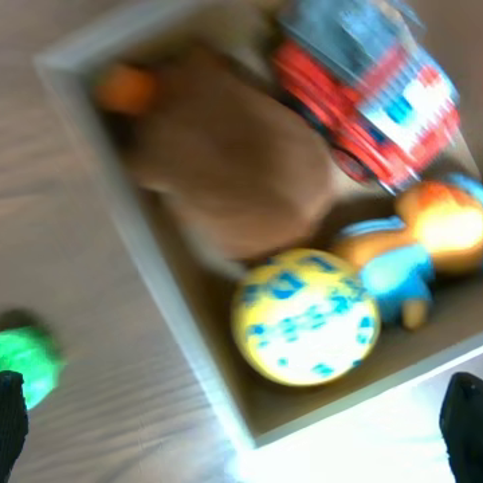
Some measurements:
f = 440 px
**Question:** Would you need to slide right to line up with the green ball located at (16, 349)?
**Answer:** No.

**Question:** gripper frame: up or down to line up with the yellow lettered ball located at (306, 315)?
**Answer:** Down.

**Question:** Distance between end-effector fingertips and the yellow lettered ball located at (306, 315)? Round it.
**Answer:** Approx. 0.09 metres.

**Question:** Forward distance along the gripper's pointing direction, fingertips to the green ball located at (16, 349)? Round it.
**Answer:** Approx. 0.14 metres.

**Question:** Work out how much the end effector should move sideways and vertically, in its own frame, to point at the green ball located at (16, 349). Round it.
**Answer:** Left 0.13 metres; down 0.10 metres.

